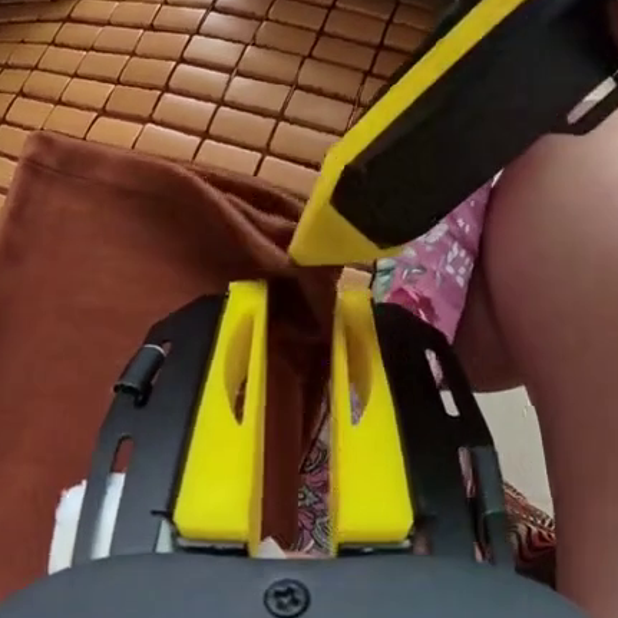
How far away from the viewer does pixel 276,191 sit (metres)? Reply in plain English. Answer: From where the picture was taken, pixel 276,191 is about 0.249 m away.
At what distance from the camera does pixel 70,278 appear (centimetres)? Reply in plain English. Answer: Measured from the camera, pixel 70,278 is 24.2 cm away.
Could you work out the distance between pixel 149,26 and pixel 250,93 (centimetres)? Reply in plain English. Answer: A straight line from pixel 149,26 to pixel 250,93 would be 12.0 cm long.
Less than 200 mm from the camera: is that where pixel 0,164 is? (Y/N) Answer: N.
